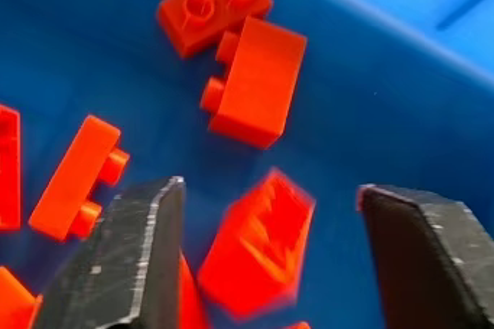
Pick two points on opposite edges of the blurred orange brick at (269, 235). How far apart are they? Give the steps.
Real span ≈ 4.0 cm
Opposite edges: (233, 315), (293, 183)
Span in the image = √((293 - 233)² + (315 - 183)²) = 145 px
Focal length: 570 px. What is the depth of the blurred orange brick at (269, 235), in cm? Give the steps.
Depth = focal length · real span / span in the image = 570 · 4.0 / 145 = 15.7 cm
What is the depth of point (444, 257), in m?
0.074
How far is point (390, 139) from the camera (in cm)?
19.5
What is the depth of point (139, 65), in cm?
17.7
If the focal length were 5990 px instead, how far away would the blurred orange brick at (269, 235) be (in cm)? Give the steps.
Depth = focal length · real span / span in the image = 5990 · 4.0 / 145 = 165.2 cm
